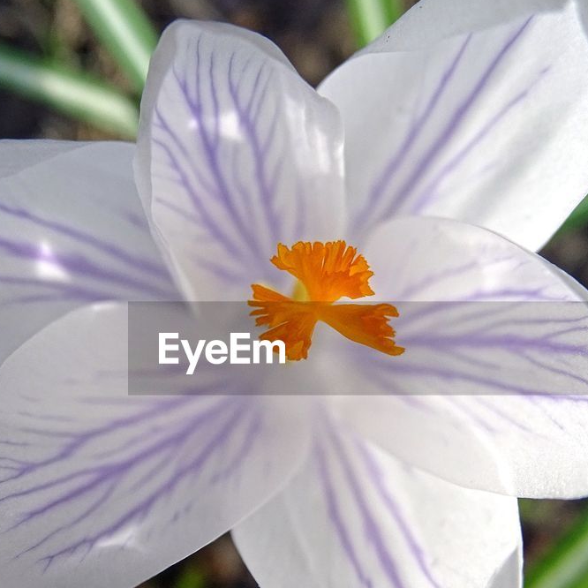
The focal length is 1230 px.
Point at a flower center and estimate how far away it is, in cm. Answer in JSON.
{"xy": [321, 298], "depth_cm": 11.1}
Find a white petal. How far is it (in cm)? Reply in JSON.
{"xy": [103, 470], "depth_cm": 10.5}
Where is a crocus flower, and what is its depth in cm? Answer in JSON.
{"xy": [327, 278], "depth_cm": 11.0}
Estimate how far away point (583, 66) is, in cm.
10.6
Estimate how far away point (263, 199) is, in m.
0.113
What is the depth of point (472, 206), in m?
0.112
